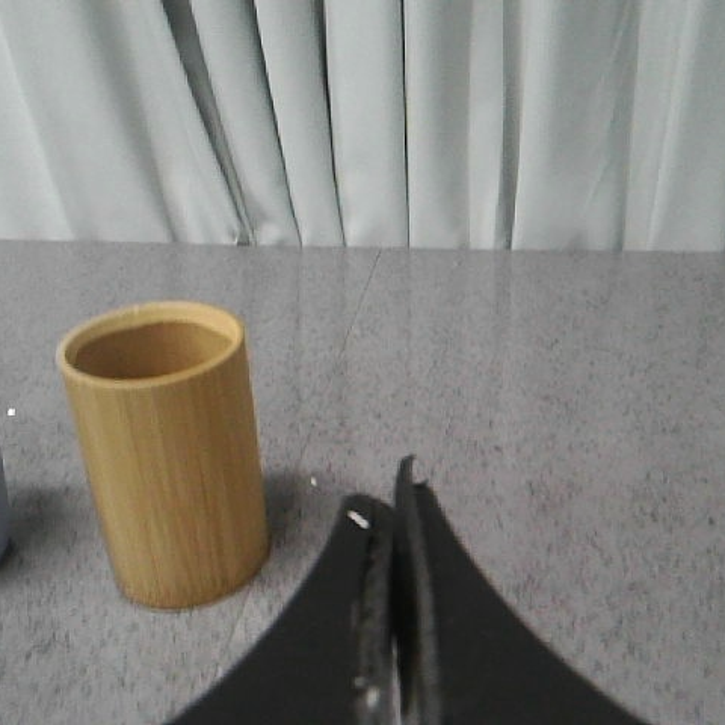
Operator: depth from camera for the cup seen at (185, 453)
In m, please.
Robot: Looks like 0.320 m.
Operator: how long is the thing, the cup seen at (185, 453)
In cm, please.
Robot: Around 14.8 cm, longest side.
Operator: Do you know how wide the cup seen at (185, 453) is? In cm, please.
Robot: Around 7.5 cm across.
